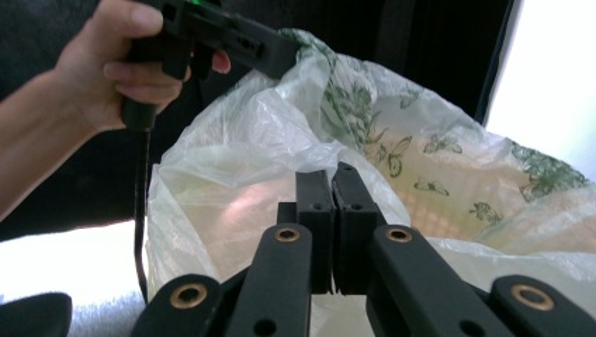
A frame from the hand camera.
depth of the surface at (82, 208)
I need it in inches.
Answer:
41.6 inches
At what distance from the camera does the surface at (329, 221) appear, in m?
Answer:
0.080 meters
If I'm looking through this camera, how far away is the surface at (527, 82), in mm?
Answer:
1523 millimeters
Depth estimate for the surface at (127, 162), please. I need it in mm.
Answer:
1045 millimeters
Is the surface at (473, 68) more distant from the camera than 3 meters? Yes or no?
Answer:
no
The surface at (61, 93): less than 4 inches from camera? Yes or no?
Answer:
no
